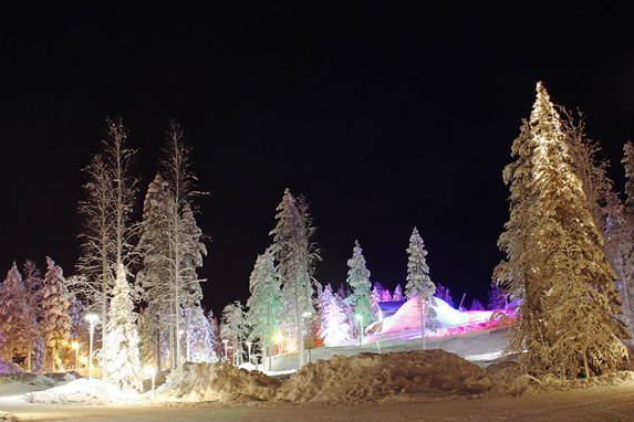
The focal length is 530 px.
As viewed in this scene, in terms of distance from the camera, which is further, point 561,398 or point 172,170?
point 172,170

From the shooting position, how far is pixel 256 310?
6053cm

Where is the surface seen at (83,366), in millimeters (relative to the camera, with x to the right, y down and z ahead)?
(-32881, 22009, 75883)

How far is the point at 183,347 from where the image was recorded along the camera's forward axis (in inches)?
2532

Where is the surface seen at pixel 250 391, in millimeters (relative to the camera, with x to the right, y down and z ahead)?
(-2911, 7998, 23278)

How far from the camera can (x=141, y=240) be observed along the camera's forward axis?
126ft

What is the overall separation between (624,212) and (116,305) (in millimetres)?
37510

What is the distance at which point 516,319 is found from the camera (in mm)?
21477

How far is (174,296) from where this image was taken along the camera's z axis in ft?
109

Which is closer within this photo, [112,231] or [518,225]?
[518,225]

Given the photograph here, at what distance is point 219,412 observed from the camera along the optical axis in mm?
18594

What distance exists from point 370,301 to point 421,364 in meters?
49.4

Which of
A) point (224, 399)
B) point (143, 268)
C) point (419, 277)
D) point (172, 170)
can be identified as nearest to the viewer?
point (224, 399)

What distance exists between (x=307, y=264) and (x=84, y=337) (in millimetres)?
47692

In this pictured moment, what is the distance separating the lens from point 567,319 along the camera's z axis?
19.6 meters

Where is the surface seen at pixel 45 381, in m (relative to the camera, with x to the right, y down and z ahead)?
(-23.59, 14.95, 47.05)

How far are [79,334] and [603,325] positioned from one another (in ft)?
235

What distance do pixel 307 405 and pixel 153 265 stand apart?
26045mm

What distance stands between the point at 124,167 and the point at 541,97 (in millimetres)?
23785

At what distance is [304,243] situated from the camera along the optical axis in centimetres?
4462

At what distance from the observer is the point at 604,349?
19359 mm

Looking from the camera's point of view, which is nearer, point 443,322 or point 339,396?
point 339,396

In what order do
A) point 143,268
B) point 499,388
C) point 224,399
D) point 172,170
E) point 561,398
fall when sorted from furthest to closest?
point 143,268, point 172,170, point 224,399, point 499,388, point 561,398
